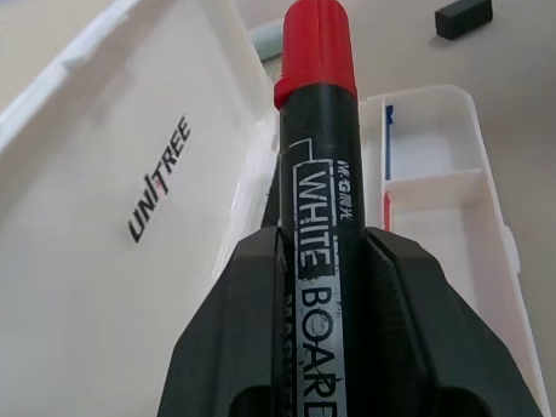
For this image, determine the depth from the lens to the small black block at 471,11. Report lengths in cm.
27.1

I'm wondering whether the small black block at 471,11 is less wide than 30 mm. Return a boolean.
true

